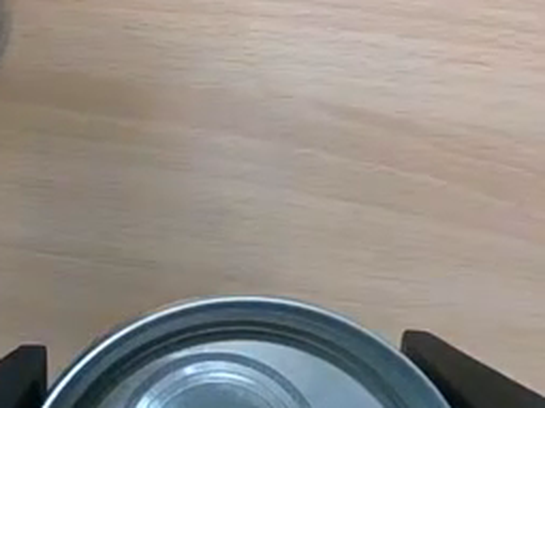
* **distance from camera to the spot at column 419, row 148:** 23.7 cm
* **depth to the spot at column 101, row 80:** 22.7 cm
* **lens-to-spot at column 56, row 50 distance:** 22.7 cm
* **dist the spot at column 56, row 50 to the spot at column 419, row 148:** 12.3 cm
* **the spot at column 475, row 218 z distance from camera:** 23.5 cm
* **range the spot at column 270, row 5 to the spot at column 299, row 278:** 9.0 cm
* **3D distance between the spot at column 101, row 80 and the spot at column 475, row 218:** 12.8 cm
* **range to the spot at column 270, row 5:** 23.8 cm
